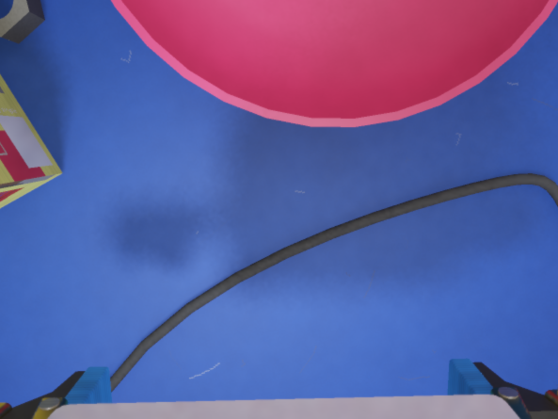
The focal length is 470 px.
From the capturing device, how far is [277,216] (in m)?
0.212

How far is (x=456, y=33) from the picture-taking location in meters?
0.184

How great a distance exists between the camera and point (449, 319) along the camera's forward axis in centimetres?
22.1

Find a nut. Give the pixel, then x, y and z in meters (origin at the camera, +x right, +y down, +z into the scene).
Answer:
(19, 16), at (-0.100, -0.074, 0.183)

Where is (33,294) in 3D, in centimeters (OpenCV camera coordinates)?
(-11.0, 3.8, 21.4)

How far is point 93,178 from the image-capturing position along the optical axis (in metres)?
0.207

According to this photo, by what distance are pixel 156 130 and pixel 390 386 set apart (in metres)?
0.161

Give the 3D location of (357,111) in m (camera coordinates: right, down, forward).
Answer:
(0.029, -0.036, 0.174)

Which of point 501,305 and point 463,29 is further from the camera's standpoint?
point 501,305

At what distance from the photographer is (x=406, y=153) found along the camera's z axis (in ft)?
0.686

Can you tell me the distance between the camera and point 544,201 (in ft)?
0.702

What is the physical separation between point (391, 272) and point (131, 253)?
0.389 ft

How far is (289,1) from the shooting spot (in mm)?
194

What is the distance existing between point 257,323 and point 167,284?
4.5 cm

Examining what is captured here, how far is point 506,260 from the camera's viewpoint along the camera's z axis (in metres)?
0.218

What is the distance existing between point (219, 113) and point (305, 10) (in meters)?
0.055

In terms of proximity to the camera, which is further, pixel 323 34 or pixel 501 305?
pixel 501 305
